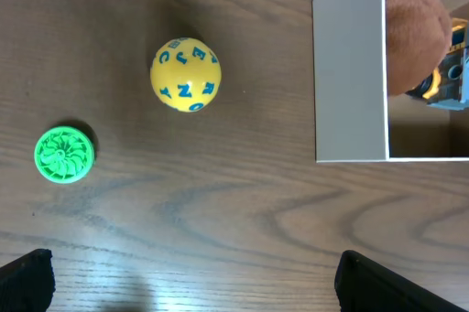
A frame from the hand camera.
Which is nearer to the camera, would you say: the ball or the desk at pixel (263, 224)? The ball.
how wide would u say the ball is 62 mm.
